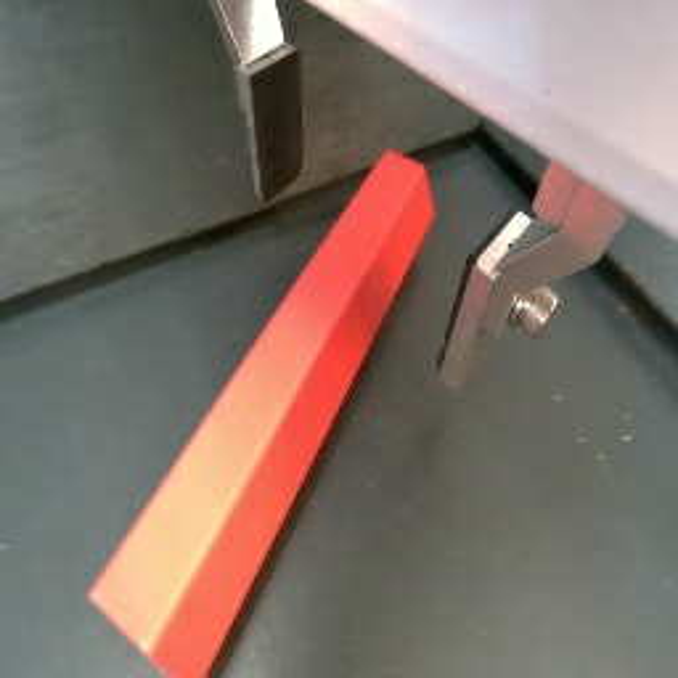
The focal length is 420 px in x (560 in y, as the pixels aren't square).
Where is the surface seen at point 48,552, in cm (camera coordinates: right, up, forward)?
(-8.1, -4.6, 11.8)

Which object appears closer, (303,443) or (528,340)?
(303,443)

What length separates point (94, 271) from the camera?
16.2 cm

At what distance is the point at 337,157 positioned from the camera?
192 mm

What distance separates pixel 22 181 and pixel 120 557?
0.117 metres

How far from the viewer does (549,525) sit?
130 mm

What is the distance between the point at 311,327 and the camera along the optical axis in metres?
0.125

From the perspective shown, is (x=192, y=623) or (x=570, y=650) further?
(x=570, y=650)

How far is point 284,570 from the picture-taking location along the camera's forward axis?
0.392 feet

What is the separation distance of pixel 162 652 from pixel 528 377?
0.448 feet

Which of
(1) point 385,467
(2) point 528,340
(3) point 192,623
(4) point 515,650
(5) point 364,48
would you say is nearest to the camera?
(3) point 192,623

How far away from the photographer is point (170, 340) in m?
0.156

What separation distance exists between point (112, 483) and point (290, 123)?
0.111 meters

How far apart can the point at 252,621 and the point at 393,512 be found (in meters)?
0.047

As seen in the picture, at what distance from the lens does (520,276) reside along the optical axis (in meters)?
0.100

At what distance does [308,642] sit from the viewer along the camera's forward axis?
111mm

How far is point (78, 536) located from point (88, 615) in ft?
0.059

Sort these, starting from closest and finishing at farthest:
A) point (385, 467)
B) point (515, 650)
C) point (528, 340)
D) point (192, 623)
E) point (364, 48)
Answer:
point (192, 623)
point (515, 650)
point (385, 467)
point (528, 340)
point (364, 48)

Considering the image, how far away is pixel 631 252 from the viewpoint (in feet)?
0.563

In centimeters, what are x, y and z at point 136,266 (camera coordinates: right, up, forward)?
(-8.1, 2.4, 17.2)

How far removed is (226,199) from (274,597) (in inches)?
4.69

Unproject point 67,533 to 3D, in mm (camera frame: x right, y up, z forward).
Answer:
(-78, -42, 121)

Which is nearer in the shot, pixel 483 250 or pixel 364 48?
pixel 483 250
